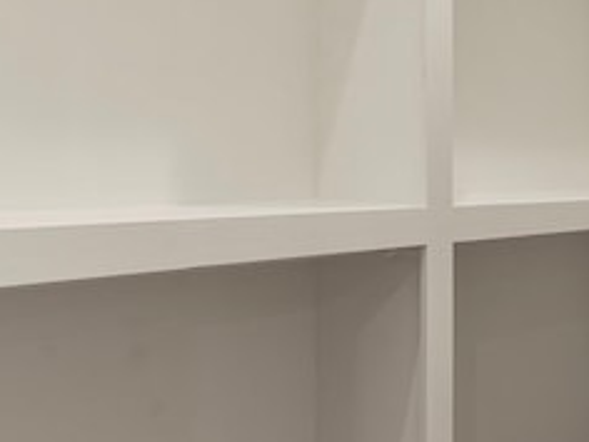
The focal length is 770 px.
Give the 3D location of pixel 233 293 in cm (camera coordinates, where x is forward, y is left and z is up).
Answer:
(170, 12, -15)

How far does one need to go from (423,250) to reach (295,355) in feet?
1.49

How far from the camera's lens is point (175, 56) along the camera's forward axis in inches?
62.9

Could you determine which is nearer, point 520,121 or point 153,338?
point 153,338

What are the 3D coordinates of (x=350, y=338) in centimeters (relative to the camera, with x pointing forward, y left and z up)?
(170, -13, -25)

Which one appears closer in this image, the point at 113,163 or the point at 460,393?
the point at 113,163

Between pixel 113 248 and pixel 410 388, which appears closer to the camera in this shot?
pixel 113 248

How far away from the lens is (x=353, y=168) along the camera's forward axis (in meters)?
1.66

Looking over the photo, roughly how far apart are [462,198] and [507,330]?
17.9 inches

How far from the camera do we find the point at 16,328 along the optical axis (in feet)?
4.84

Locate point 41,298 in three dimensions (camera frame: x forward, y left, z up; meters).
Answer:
(1.49, 0.43, -0.13)

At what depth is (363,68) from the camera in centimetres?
162

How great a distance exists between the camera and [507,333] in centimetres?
219

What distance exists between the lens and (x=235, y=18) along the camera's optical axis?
65.3 inches

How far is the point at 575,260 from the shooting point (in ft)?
7.72

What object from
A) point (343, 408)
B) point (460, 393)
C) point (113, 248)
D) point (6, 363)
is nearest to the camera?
point (113, 248)

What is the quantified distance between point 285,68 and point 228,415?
75 cm

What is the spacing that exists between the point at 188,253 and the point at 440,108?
567mm

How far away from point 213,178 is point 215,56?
25cm

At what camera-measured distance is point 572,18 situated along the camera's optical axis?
2.28 metres

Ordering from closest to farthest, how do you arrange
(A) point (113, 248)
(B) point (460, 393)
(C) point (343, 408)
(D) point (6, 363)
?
(A) point (113, 248) < (D) point (6, 363) < (C) point (343, 408) < (B) point (460, 393)

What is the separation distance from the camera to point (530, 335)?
2.24m

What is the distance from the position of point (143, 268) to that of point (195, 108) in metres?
0.51
